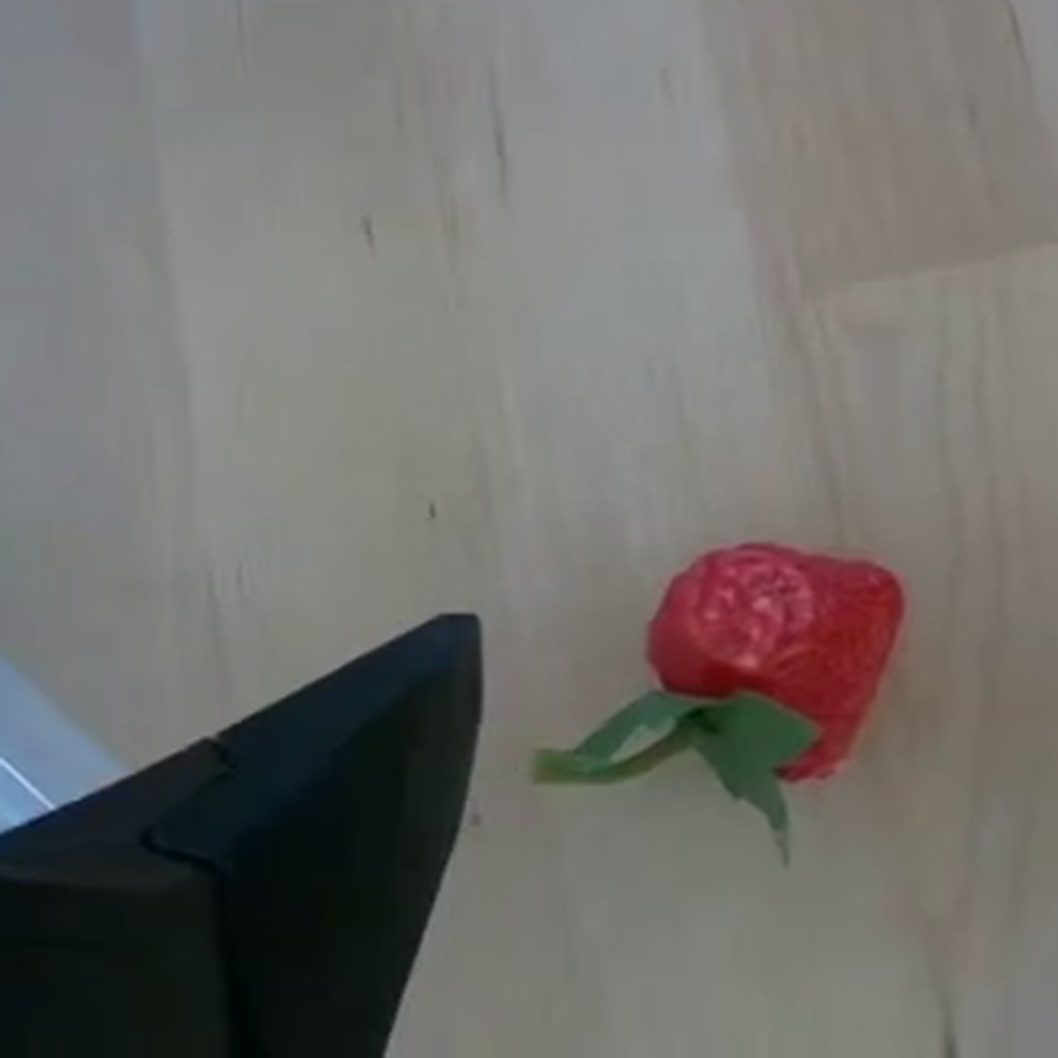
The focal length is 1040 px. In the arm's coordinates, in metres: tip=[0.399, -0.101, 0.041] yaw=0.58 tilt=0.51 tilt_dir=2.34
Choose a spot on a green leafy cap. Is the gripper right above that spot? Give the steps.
Green leafy cap: pixel (750, 741)
Spot straight below the gripper: (780, 668)
Error right in the image ≈ -0.004 m
Error up in the image ≈ -0.009 m
Image right, in the arm's axes = (cos(yaw), sin(yaw)) = (cos(0.58), sin(0.58)) = (0.836, 0.548)
Image up, in the arm's axes = (-sin(yaw), cos(yaw)) = (-0.548, 0.836)
Move = error right × image right + error up × image up = -0.004 × (0.836, 0.548) + (-0.009) × (-0.548, 0.836) = (0.002, -0.010) m
Goal = tip + move = (0.399, -0.101) + (0.002, -0.010) = (0.401, -0.111) m
Length of the move = √(0.002² + (-0.010)²) = 0.010 m
Lined up (within 0.02 m)? 0.010 < 0.02, so yes
